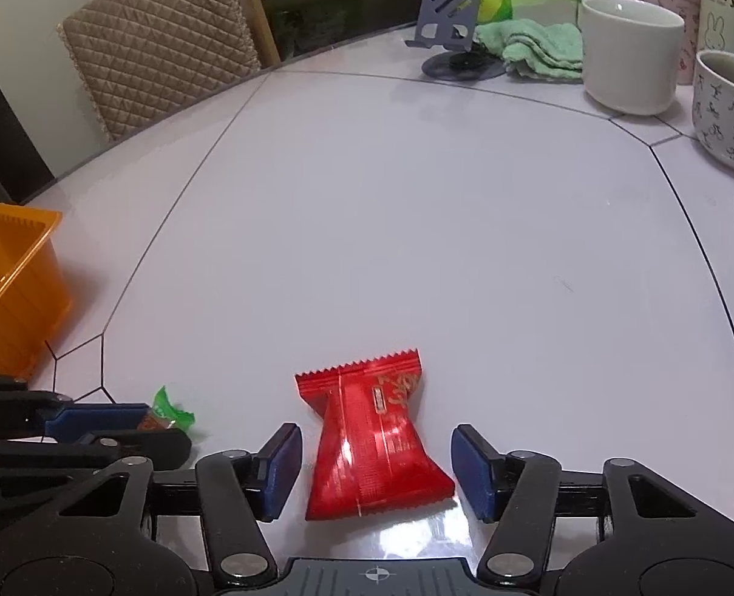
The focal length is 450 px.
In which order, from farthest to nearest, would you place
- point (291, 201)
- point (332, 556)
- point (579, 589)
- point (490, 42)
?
point (490, 42) → point (291, 201) → point (332, 556) → point (579, 589)

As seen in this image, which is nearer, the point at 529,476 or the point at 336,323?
the point at 529,476

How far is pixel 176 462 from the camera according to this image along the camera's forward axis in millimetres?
177

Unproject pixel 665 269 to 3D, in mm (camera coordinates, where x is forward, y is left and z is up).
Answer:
(202, -156, 17)

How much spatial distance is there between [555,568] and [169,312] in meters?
0.243

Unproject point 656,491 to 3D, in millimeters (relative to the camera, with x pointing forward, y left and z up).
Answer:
(70, -57, -37)

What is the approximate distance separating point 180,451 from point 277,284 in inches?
4.30

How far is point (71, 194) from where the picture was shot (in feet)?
1.411

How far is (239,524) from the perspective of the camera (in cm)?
6.7

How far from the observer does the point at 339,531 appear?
15.8 cm

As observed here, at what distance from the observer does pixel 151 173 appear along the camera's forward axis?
395 mm

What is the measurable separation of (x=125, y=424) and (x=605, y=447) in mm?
205

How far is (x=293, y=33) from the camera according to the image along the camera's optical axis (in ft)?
3.618

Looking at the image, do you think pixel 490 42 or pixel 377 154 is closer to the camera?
pixel 377 154

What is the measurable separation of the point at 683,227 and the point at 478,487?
0.700ft

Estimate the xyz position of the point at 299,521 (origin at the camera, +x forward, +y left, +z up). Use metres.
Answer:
(0.164, 0.027, -0.088)

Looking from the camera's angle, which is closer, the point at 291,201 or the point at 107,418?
the point at 107,418

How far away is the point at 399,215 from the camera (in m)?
0.268

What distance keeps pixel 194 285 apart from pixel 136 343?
51 millimetres

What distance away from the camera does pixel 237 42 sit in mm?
925

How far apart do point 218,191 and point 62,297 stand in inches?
5.71

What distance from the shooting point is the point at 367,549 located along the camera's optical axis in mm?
152

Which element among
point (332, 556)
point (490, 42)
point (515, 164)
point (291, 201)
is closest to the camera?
point (332, 556)
